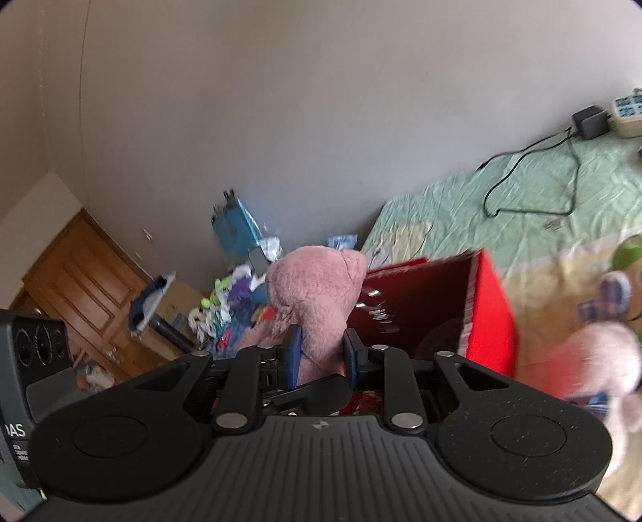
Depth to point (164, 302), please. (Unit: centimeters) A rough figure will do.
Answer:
118 centimeters.
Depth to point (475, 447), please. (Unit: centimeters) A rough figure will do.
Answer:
5 centimeters.
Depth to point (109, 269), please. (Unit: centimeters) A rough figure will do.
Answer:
213 centimeters.
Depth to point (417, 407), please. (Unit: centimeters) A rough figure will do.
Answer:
6 centimeters.
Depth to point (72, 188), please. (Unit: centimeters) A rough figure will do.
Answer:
189 centimeters.
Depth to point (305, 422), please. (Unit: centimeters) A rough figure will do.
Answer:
6 centimeters.
